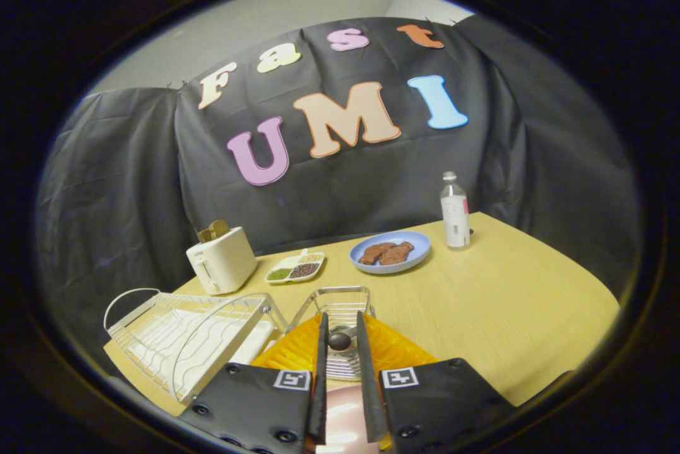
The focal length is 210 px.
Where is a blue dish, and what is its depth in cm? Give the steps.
Pixel: (395, 237)
Edges: (352, 260), (430, 244)
Span in pixels = sqrt((430 - 352)^2 + (260 - 244)^2) = 80 px
Actual span ≈ 19.2 cm
Depth = focal length * actual span / span in pixels = 210 * 19.2 / 80 = 50.4 cm
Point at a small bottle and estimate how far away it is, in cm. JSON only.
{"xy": [454, 197], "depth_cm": 38.1}
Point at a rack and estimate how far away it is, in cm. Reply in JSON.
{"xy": [185, 333], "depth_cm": 29.7}
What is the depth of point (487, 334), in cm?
19.2
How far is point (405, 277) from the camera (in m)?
0.385
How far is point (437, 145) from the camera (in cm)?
62.0
